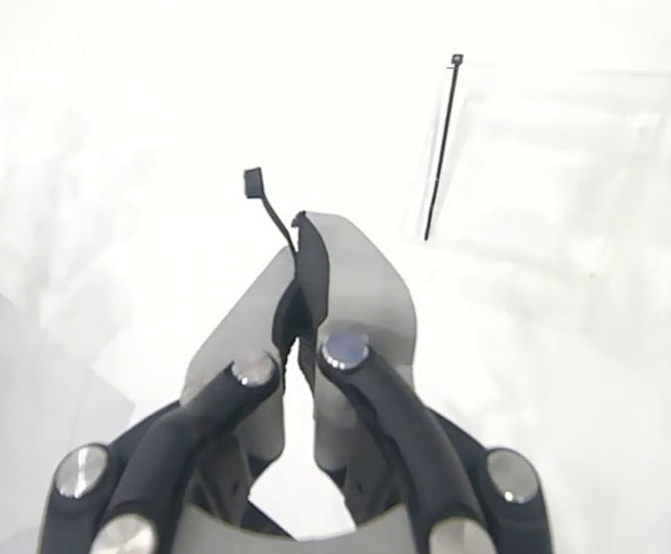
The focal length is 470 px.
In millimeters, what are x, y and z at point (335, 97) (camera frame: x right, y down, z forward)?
(2, -118, 284)

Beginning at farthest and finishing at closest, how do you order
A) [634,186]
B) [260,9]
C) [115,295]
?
1. [115,295]
2. [260,9]
3. [634,186]

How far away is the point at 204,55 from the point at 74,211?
199 millimetres

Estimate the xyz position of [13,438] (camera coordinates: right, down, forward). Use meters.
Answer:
(-1.263, 0.629, 1.685)

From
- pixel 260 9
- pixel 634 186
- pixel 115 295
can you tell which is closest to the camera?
pixel 634 186

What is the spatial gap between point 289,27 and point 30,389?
1.799 meters

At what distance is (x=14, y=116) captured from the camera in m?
0.442

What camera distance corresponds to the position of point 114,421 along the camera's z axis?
1.393 meters

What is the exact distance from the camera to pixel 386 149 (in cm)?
27.2

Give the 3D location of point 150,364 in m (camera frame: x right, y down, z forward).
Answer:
(-0.154, 0.072, 0.367)

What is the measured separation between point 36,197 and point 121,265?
0.149 m

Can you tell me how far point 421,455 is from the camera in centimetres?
7.2

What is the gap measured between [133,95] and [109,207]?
101 millimetres

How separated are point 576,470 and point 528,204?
0.454 feet

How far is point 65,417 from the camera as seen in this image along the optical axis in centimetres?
151.7

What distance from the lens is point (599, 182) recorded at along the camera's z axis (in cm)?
22.7

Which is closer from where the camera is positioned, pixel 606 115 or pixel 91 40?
pixel 606 115

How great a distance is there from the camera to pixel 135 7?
0.357m

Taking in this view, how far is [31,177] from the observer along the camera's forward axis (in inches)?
17.05

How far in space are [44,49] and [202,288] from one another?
12.44 inches

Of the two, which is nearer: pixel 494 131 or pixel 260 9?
pixel 494 131

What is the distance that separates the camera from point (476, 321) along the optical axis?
0.839ft
